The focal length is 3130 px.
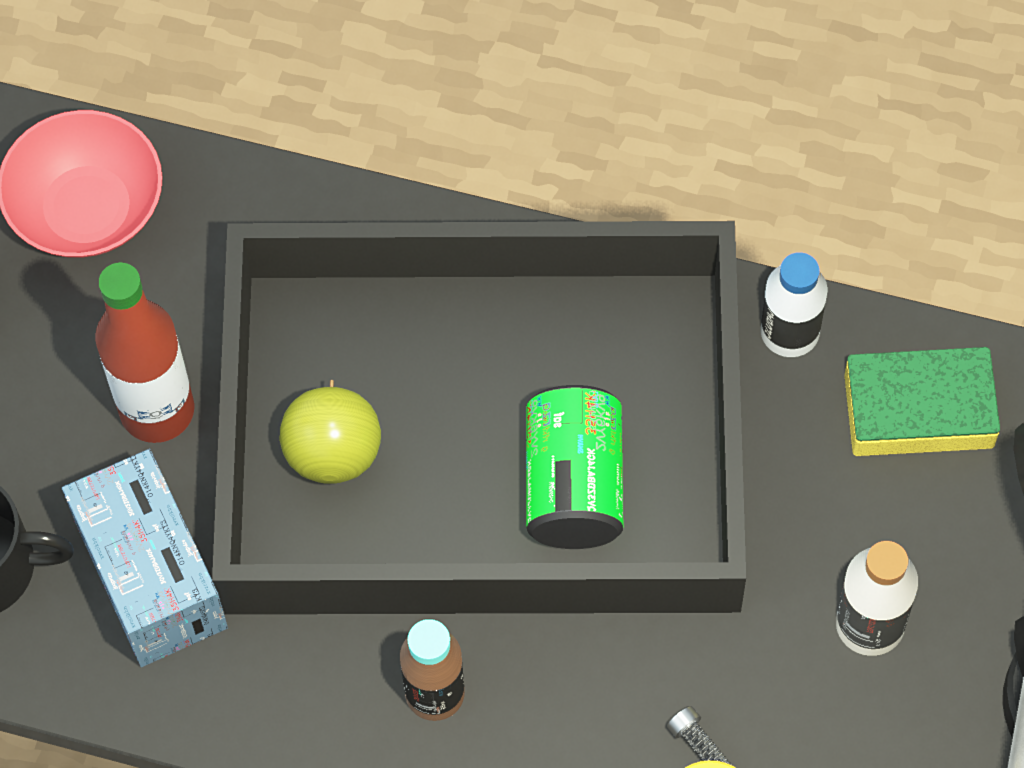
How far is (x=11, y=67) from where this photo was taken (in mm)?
3326

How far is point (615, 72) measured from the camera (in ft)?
10.870

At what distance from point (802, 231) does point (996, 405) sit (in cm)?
81.9

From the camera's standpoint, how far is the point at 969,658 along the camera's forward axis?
94.09 inches

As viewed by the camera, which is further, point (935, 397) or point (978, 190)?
point (978, 190)

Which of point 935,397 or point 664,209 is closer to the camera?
point 935,397

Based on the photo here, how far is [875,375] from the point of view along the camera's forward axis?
8.033 ft

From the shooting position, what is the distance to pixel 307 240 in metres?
2.465

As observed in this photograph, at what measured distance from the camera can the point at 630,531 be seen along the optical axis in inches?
95.79

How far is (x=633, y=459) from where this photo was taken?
2458 millimetres

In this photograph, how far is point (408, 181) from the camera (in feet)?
8.412

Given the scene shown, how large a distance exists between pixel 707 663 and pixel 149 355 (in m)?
0.485

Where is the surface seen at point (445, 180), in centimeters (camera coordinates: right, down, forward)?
(-6.9, -21.2, 326.4)

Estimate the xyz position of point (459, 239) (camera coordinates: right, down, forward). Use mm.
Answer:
(-41, -114, 2463)

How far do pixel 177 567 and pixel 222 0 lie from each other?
3.780ft

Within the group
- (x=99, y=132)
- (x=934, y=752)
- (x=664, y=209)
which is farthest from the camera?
(x=664, y=209)

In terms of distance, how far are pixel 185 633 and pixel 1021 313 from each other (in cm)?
115.1
